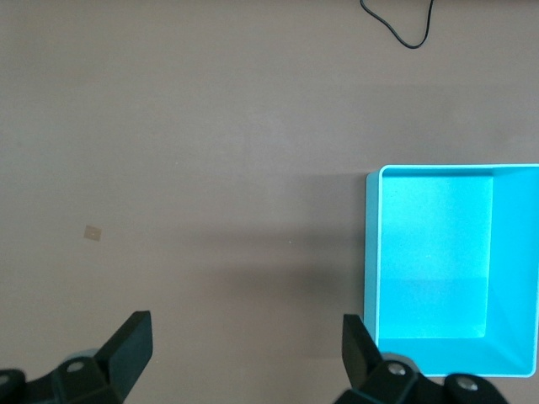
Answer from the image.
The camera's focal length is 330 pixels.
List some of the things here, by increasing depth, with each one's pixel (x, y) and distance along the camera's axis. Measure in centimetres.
1. blue plastic bin: [452, 252]; 57.1 cm
2. small brown square: [91, 232]; 58.1 cm

